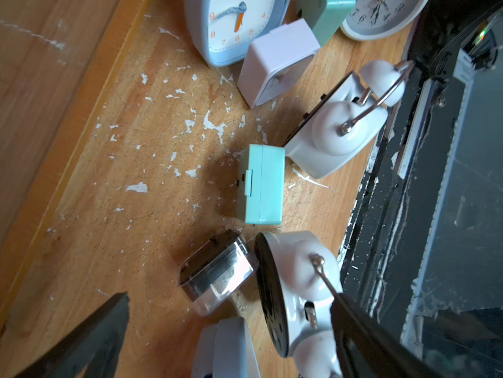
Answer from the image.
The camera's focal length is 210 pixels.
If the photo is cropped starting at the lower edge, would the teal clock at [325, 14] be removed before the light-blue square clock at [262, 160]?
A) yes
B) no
B)
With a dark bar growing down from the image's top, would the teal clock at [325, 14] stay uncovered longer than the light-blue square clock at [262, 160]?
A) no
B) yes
A)
